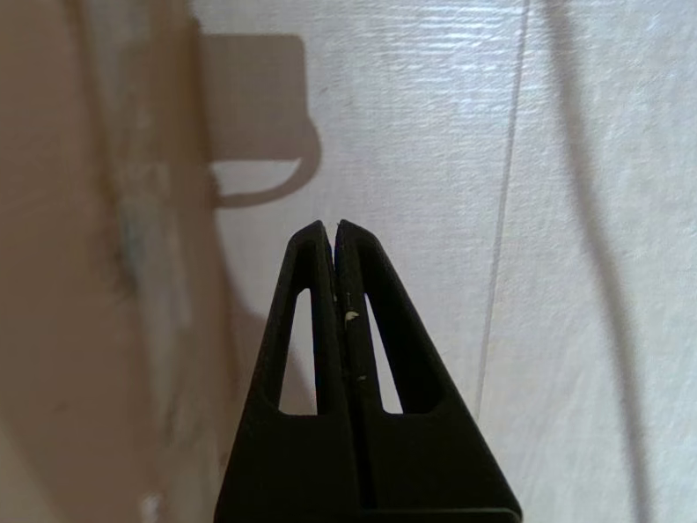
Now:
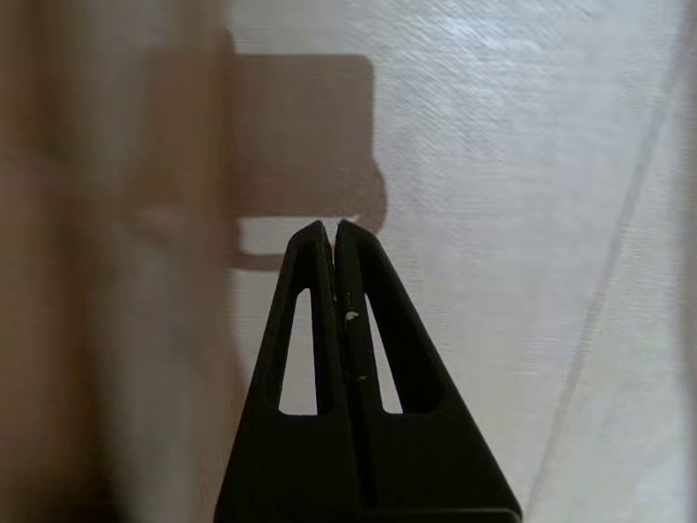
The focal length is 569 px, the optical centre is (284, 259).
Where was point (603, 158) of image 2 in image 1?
[485, 103]
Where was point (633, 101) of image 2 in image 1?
[500, 57]
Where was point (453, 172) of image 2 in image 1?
[373, 119]
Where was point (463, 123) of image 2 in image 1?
[375, 81]
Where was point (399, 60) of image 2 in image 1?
[323, 35]
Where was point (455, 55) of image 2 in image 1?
[363, 28]
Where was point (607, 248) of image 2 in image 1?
[500, 177]
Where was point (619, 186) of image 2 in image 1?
[501, 125]
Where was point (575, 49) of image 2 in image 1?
[451, 20]
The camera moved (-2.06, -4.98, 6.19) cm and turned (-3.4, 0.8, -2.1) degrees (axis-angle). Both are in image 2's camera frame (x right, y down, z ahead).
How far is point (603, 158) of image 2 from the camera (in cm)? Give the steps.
Match in image 1: (485, 103)
Lens distortion: small
Without the rotation = (485, 103) rotated by (3.4, -0.8, 2.1) degrees = (486, 74)
Shift in x = 486 − 603 = -117 px
Pixels from centre = 486 − 284 = 202 px
Depth = (focal length × move right − pixels from centre × move ahead) ÷ shift = (569 × (-2.06) − 202 × 6.19) ÷ (-117) = (-1172.14 − 1250.38) ÷ (-117) = -2422.52 ÷ (-117) = 20.7 cm
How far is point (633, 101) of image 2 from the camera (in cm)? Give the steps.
Match in image 1: (500, 57)
Lens distortion: small
Without the rotation = (500, 57) rotated by (3.4, -0.8, 2.1) degrees = (504, 27)
Shift in x = 504 − 633 = -129 px
Pixels from centre = 504 − 284 = 220 px
Depth = (focal length × move right − pixels from centre × move ahead) ÷ shift = (569 × (-2.06) − 220 × 6.19) ÷ (-129) = (-1172.14 − 1361.8) ÷ (-129) = -2533.94 ÷ (-129) = 19.6 cm
